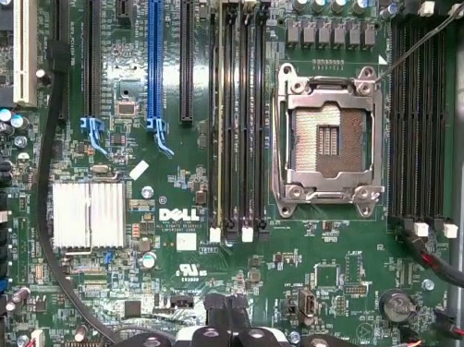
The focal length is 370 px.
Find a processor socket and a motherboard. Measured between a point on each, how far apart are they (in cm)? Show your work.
Processor socket: at (327, 117), depth ~ 24.3 cm
Motherboard: at (237, 155), depth ~ 24.2 cm
Offset in the image plane ~ 6.6 cm
Depth offset = 24.3 - 24.2 = 0.1 cm
Total distance = sqrt(offset in the image plane**2 + depth offset**2) = sqrt(6.6**2 + 0.1**2) = 6.6 cm
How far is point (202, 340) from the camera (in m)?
0.105
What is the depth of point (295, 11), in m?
0.243
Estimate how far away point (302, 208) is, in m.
0.247
